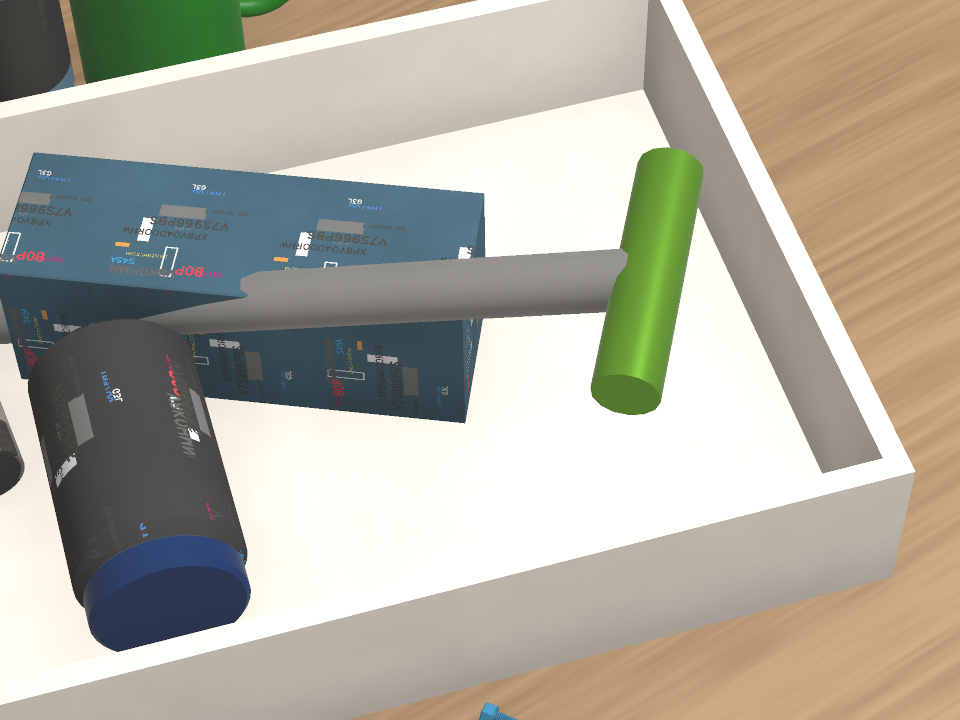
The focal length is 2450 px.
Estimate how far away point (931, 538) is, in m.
1.018
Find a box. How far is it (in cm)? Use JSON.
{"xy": [222, 236], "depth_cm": 102.3}
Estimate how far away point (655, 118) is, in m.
1.163
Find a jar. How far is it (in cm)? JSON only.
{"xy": [138, 484], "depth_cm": 95.1}
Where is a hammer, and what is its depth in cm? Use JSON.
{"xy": [507, 289], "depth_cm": 95.9}
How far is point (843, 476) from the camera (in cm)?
94.6
